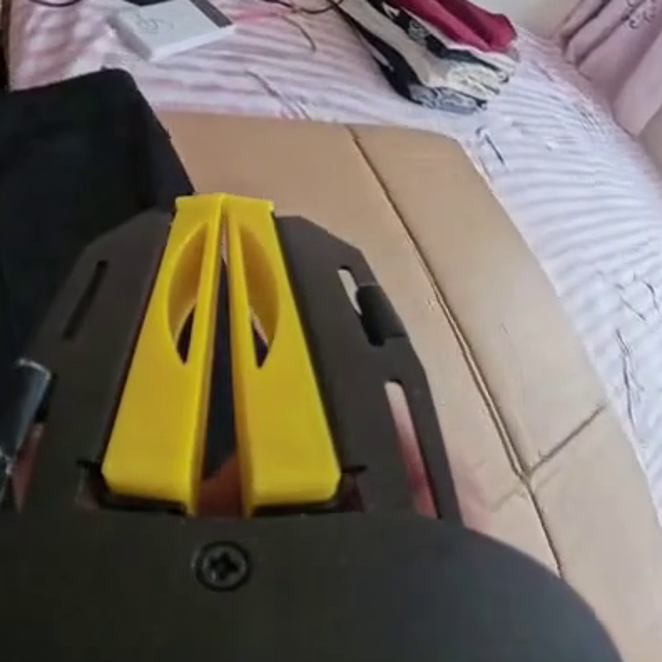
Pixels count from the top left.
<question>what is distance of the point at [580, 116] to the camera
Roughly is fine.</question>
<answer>168 cm.</answer>
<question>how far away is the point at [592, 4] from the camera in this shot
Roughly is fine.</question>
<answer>190 cm.</answer>
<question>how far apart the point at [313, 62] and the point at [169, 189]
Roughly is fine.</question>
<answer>56 cm.</answer>
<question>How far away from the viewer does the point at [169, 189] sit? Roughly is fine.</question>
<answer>46 cm.</answer>
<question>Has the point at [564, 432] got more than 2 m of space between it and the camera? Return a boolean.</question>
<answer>False</answer>
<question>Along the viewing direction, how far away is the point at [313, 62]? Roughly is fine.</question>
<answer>83 cm.</answer>
